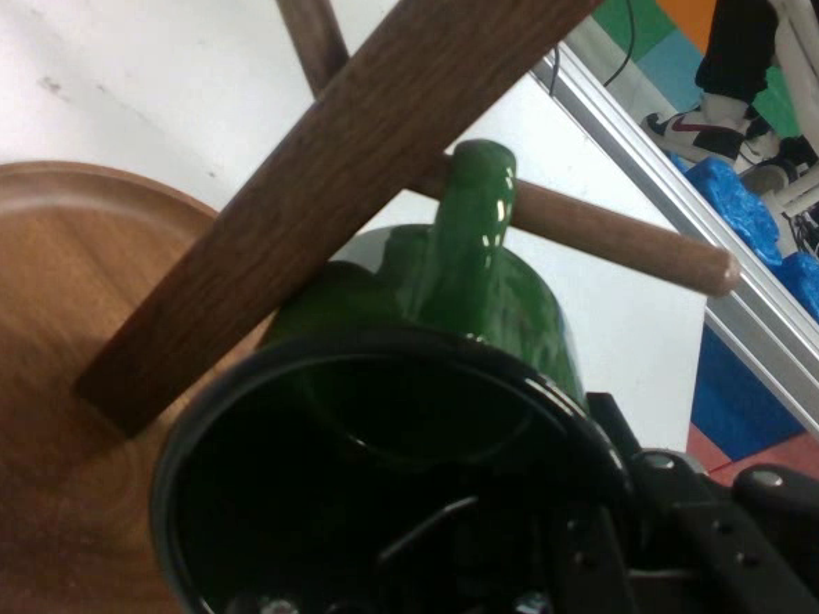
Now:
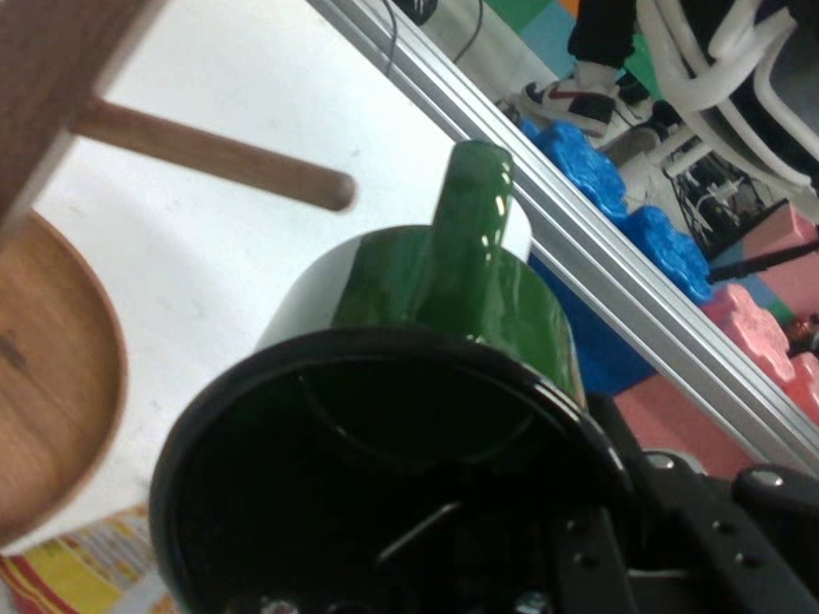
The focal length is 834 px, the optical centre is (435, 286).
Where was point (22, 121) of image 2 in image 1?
[366, 169]
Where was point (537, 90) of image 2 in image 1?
[659, 121]
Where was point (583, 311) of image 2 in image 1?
[731, 363]
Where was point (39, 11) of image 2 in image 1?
[421, 48]
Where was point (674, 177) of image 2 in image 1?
[792, 217]
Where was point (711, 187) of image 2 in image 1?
out of view
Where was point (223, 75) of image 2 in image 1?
hidden
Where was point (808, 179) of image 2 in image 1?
out of view
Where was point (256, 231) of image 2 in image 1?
hidden
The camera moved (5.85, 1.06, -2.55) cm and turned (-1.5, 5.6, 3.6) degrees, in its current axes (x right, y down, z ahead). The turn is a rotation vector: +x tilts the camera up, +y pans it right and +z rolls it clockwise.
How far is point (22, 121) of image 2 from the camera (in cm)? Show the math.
Same point in image 1: (366, 169)
Lens distortion: small
Corrected for the turn = (366, 169) rotated by (1.5, -5.6, -3.6) degrees = (275, 152)
Shift in x = 275 - 22 = 253 px
Pixels from centre = 275 - 435 = -160 px
Depth = (focal length * move right - pixels from centre * move ahead) / shift = (834 * 5.85 - (-160) * (-2.55)) / 253 = (4878.9 - 408) / 253 = 4470.9 / 253 = 17.7 cm
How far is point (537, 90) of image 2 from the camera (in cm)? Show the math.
Same point in image 1: (659, 121)
Lens distortion: small
Corrected for the turn = (659, 121) rotated by (1.5, -5.6, -3.6) degrees = (563, 91)
Shift in x = 563 - 537 = 26 px
Pixels from centre = 563 - 435 = 128 px
Depth = (focal length * move right - pixels from centre * move ahead) / shift = (834 * 5.85 - 128 * (-2.55)) / 26 = (4878.9 - (-326.4)) / 26 = 5205.3 / 26 = 200.2 cm
